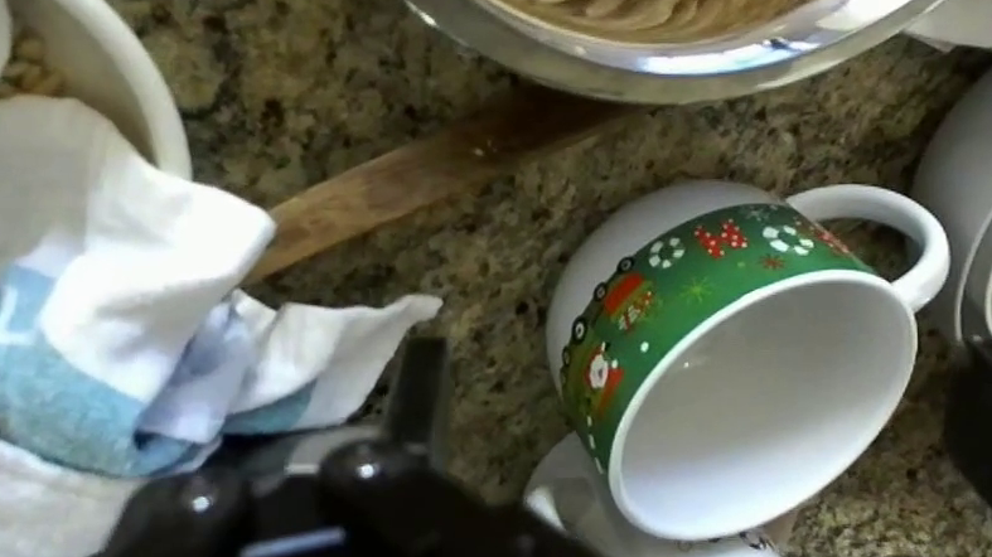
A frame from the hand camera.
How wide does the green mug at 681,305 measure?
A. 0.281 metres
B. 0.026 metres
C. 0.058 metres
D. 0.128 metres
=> D
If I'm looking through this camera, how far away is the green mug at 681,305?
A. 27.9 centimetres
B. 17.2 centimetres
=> A
